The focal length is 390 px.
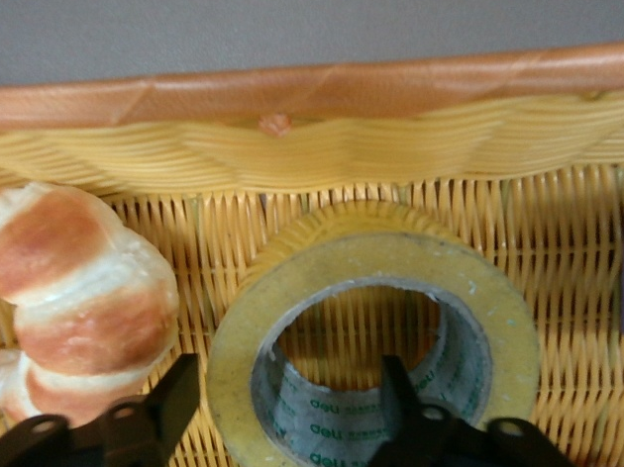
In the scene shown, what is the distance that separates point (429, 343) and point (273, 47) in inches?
5.73

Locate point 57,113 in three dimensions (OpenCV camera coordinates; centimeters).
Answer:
(-6.5, -3.1, 9.8)

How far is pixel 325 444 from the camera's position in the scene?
0.499 feet

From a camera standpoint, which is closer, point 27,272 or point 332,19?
point 27,272

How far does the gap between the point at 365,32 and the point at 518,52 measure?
71 millimetres

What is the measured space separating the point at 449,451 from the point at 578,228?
0.386ft

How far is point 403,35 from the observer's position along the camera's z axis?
0.491ft

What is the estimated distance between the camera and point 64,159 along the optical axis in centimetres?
12.4

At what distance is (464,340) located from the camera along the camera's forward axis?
0.477 ft

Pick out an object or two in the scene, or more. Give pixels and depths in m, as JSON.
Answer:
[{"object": "croissant", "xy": [77, 304], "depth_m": 0.123}, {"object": "tape", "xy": [374, 328], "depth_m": 0.178}]

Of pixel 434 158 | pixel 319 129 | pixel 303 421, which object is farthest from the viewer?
pixel 303 421

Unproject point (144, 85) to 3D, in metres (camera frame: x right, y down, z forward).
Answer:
(-0.041, -0.036, 0.094)

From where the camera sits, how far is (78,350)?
0.409 feet

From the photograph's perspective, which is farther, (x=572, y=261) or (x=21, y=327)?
(x=572, y=261)

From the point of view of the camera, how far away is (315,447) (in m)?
0.15

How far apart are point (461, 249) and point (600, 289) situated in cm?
10.3

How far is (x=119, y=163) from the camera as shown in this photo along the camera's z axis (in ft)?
0.42

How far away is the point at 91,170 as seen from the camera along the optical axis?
13.5cm
